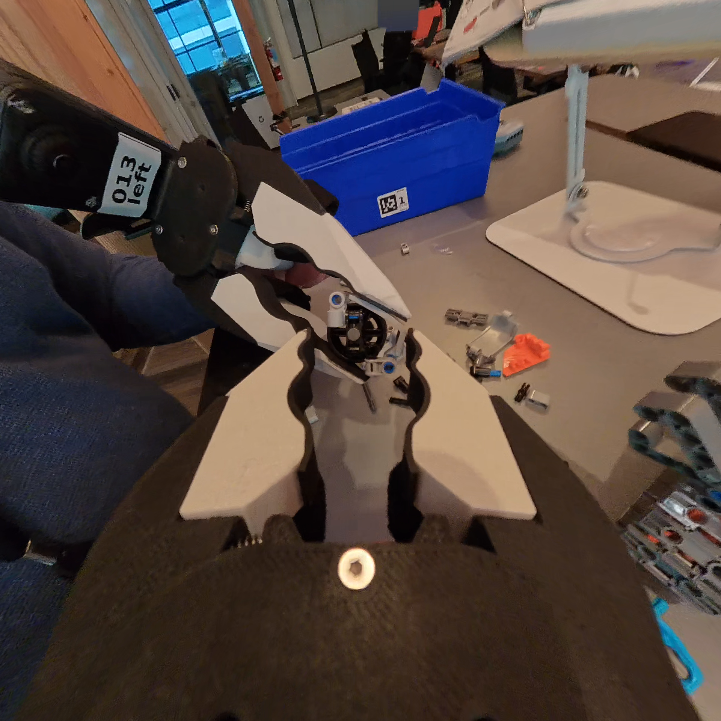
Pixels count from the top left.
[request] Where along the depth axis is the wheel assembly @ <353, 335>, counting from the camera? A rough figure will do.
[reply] Approximately 14 cm
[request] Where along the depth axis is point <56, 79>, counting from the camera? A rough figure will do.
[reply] Approximately 42 cm
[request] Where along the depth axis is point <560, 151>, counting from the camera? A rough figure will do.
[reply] Approximately 45 cm
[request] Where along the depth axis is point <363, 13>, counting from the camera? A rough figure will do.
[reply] Approximately 490 cm
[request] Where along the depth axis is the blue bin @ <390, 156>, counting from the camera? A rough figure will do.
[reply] Approximately 36 cm
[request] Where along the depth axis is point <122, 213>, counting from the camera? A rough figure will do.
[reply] Approximately 16 cm
